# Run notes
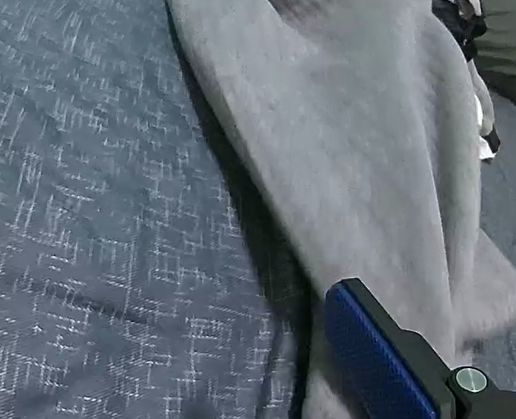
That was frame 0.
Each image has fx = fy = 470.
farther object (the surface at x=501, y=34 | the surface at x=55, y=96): surface at x=501, y=34
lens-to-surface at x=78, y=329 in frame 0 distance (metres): 0.188
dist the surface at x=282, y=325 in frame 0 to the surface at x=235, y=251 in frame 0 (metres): 0.051
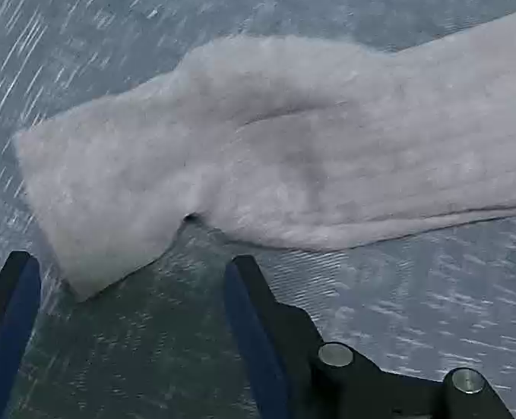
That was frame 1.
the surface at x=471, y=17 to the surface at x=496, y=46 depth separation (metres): 0.034
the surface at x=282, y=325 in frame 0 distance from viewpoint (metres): 0.262
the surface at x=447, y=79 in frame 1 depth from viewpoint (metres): 0.205
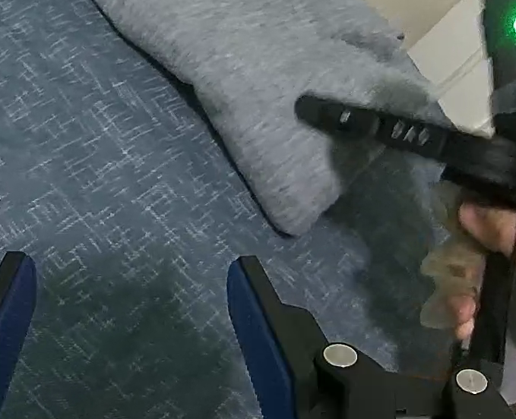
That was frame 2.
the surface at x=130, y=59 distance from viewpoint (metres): 0.298
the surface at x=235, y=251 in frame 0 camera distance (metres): 0.271
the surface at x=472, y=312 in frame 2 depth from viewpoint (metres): 0.226
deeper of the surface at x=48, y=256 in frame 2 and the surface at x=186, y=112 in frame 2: surface at x=186, y=112 in frame 2
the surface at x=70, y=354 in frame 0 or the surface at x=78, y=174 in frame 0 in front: surface at x=70, y=354 in frame 0
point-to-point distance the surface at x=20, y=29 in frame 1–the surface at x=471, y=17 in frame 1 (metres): 0.254
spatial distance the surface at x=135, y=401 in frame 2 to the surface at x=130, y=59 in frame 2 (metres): 0.217
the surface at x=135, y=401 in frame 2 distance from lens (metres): 0.213
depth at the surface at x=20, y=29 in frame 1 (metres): 0.191
